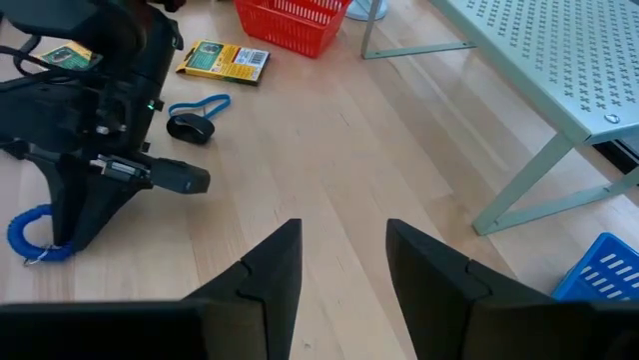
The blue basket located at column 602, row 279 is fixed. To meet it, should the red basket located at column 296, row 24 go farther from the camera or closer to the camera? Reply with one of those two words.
closer
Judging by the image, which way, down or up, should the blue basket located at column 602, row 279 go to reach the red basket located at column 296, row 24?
up
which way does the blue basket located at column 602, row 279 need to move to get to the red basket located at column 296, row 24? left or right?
left
